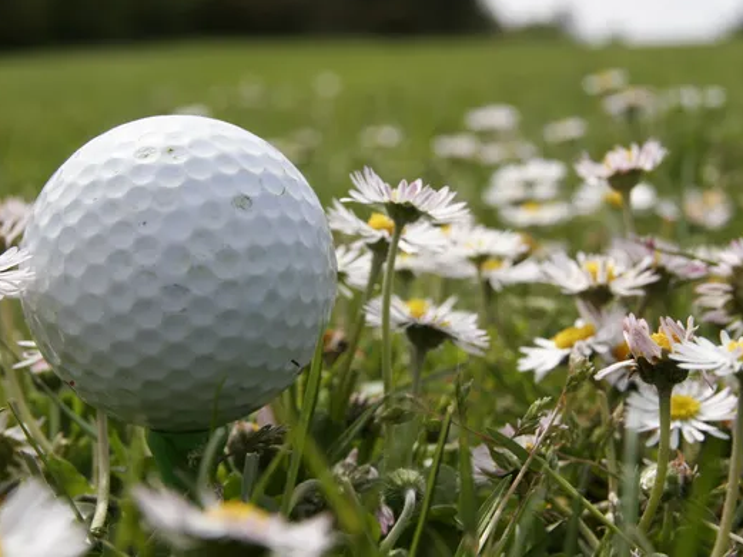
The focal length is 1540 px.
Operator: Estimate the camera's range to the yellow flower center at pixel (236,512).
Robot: 151 mm.
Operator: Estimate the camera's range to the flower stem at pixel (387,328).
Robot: 227 mm.
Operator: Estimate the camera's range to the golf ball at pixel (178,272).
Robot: 198 mm.
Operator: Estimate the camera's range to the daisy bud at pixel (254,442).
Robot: 207 mm.
